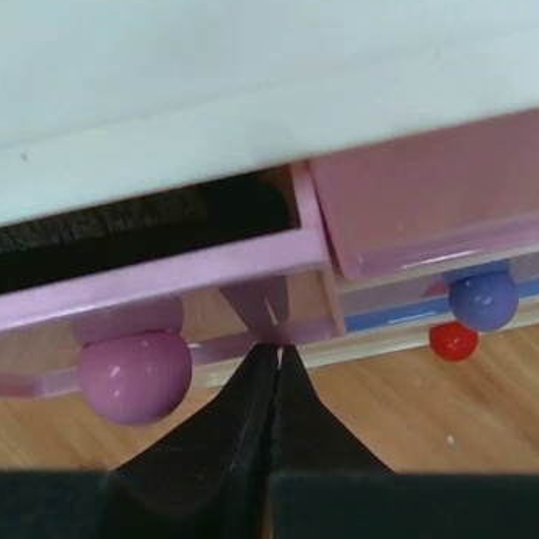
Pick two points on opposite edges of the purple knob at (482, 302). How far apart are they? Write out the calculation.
True size: about 1.8 cm
Opposite edges: (451, 308), (518, 297)
Apparent size = sqrt((518 - 451)^2 + (308 - 297)^2) = 68 px
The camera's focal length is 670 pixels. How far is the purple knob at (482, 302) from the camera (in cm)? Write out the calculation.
Depth = focal length * true size / apparent size = 670 * 1.8 / 68 = 17.7 cm
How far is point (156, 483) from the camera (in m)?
0.07
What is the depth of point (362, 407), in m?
0.30
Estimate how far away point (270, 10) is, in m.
0.08
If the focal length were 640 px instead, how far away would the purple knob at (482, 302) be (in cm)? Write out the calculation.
Depth = focal length * true size / apparent size = 640 * 1.8 / 68 = 16.9 cm
